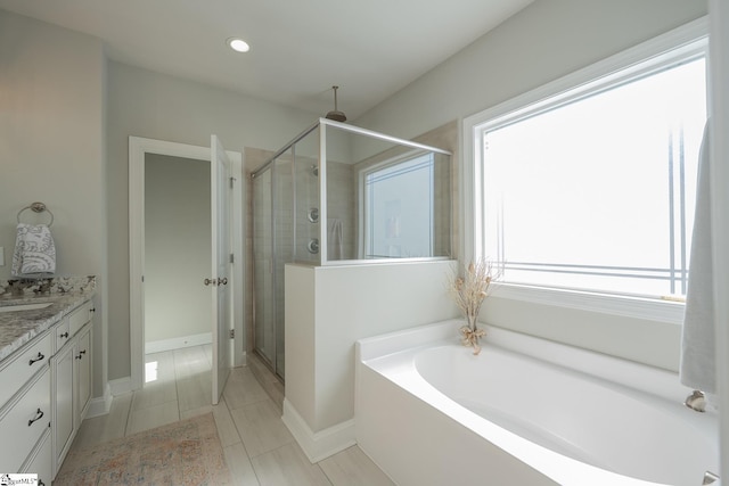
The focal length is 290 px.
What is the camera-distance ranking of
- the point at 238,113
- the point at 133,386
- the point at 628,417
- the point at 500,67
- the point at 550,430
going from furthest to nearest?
1. the point at 238,113
2. the point at 133,386
3. the point at 500,67
4. the point at 550,430
5. the point at 628,417

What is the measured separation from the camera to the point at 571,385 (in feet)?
5.15

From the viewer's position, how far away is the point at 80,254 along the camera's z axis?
2.01 metres

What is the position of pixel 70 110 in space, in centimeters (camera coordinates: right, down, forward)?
(-201, -90, 200)

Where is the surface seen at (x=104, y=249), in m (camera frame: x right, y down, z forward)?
(-1.91, 0.05, 2.14)

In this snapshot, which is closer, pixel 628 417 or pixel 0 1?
pixel 628 417

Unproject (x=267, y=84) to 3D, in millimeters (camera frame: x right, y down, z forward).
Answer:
(-918, -1493, 2752)

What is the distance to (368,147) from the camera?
2080 millimetres

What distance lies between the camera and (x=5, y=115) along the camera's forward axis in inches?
73.0

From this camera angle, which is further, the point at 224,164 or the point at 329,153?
the point at 224,164

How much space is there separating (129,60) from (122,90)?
0.24m

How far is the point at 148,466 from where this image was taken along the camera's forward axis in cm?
156

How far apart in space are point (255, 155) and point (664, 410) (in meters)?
3.38

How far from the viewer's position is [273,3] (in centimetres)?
183

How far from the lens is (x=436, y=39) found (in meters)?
2.15

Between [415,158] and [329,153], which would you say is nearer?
[329,153]

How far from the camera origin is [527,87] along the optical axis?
187 cm

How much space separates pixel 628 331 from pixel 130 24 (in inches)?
140

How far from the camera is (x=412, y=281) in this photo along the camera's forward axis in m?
2.04

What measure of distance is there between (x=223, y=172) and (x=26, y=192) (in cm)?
119

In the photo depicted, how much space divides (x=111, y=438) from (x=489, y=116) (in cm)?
323

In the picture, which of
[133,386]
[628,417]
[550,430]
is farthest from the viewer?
[133,386]

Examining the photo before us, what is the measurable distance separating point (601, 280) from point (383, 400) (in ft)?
4.59
